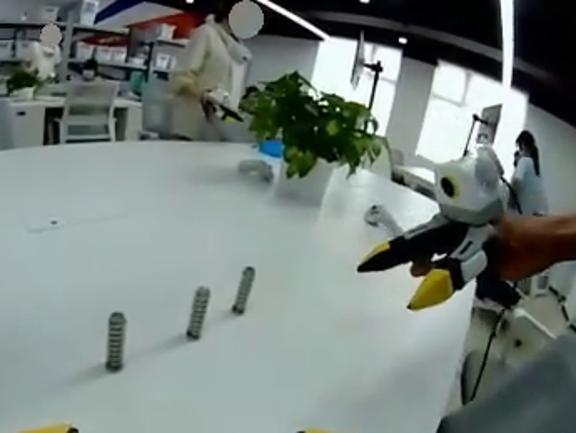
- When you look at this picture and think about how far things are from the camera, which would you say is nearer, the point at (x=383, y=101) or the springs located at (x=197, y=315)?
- The springs located at (x=197, y=315).
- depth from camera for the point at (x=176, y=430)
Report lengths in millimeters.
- 223 millimeters.
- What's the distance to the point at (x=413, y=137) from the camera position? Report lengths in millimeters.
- 5304 millimeters.
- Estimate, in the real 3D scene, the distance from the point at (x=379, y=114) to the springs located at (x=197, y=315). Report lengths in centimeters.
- 579.2 centimeters.
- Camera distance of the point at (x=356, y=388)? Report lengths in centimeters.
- 33.4 centimeters.
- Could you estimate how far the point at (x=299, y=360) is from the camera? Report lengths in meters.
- 0.352 meters.
